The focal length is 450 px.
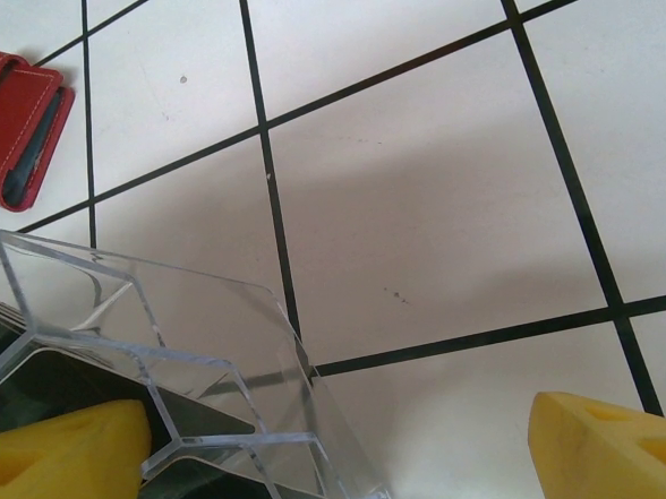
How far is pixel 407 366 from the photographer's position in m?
0.144

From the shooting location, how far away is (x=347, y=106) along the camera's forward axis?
6.74 inches

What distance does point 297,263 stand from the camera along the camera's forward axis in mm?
167

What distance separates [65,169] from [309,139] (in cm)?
14.2

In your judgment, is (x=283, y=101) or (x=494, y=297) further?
(x=283, y=101)

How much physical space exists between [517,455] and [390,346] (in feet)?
0.157

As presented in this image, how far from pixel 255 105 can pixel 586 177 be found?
128mm

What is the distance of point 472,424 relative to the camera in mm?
133

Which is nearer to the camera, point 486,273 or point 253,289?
point 486,273

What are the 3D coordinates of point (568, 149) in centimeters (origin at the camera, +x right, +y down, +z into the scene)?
(7.2, -3.1, 13.8)

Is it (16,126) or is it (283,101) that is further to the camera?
(16,126)

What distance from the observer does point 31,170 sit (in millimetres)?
231

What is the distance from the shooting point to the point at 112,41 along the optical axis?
235 mm

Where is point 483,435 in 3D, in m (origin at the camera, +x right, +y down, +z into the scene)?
(0.044, 0.055, 0.131)

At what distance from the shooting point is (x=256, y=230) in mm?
176

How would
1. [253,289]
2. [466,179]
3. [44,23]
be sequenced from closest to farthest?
1. [466,179]
2. [253,289]
3. [44,23]

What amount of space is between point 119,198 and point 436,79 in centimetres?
15.2

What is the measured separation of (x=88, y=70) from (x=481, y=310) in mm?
234

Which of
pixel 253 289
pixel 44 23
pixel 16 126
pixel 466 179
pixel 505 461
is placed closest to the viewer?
pixel 505 461

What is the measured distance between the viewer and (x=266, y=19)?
0.641 ft

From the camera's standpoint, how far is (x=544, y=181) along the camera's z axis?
13.8 centimetres

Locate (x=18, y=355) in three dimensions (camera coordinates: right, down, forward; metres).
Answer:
(-0.058, 0.020, 0.080)

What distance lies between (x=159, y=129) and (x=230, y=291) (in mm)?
91
